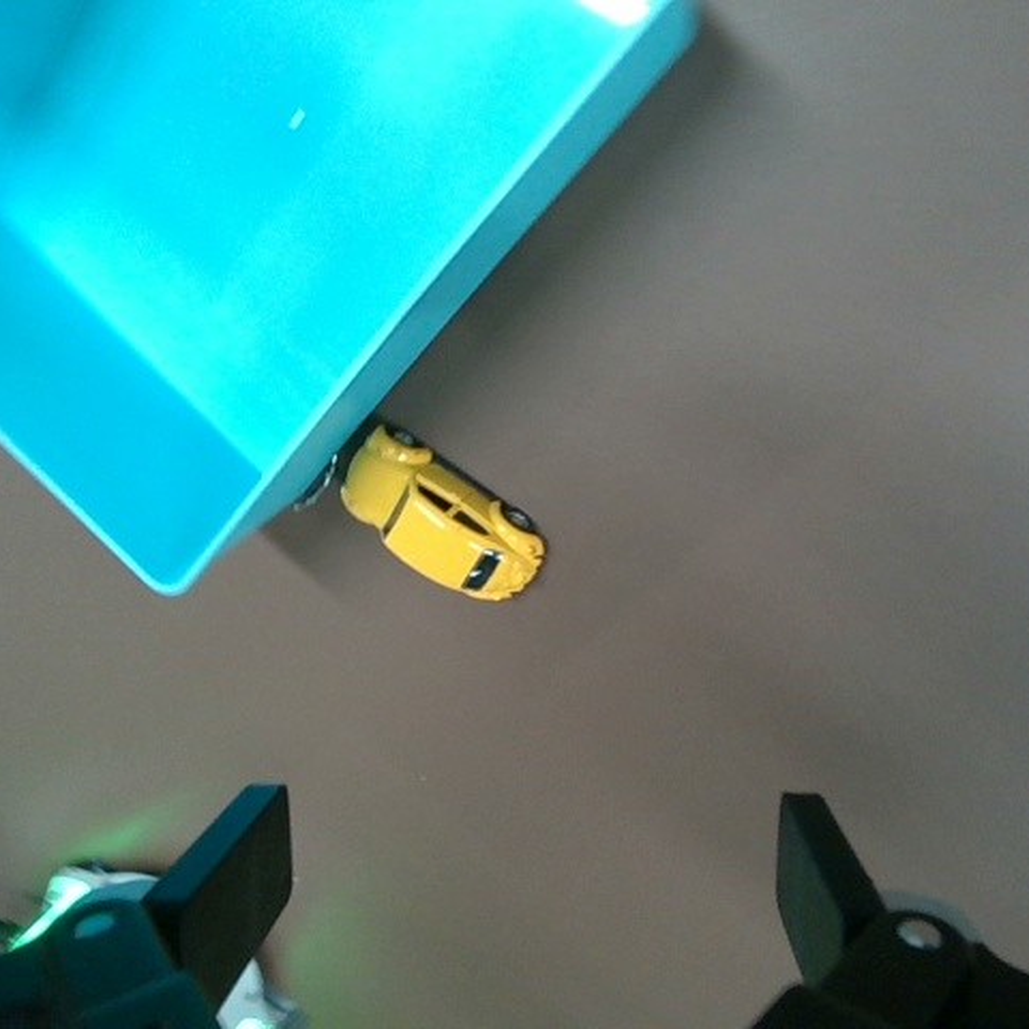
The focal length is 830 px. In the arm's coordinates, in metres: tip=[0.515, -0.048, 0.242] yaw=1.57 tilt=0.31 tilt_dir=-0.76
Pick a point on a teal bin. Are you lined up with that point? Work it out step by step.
Teal bin: at (153, 236)
Going straight down, the gripper lands at: (679, 495)
Error right in the picture ≈ -0.265 m
Error up in the picture ≈ 0.123 m
Picture right, in the arm's axes = (cos(yaw), sin(yaw)) = (cos(1.57), sin(1.57)) = (0.001, 1.000)
Picture up, in the arm's axes = (-sin(yaw), cos(yaw)) = (-1.000, 0.001)
Move = error right · picture right + error up · picture up = -0.265 · (0.001, 1.000) + 0.123 · (-1.000, 0.001) = (-0.123, -0.265) m
New position = tip + move = (0.515, -0.048) + (-0.123, -0.265) = (0.392, -0.313) m
Distance to move = √((-0.123)² + (-0.265)²) = 0.292 m
Lined up (within 0.02 m)? 0.292 ≥ 0.02, so no
